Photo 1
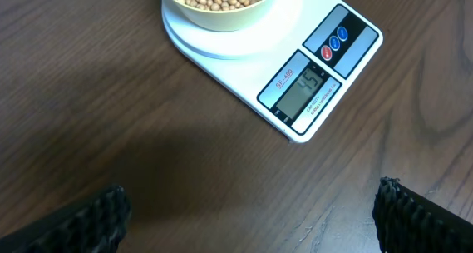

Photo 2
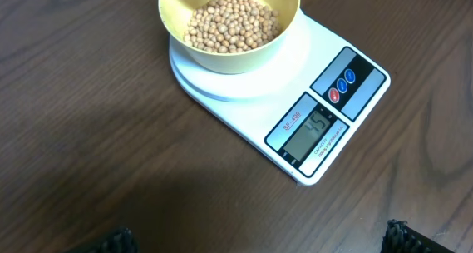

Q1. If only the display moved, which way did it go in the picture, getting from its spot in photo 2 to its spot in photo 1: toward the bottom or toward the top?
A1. Toward the top

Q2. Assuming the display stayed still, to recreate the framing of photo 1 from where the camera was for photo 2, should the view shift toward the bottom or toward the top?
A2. Toward the bottom

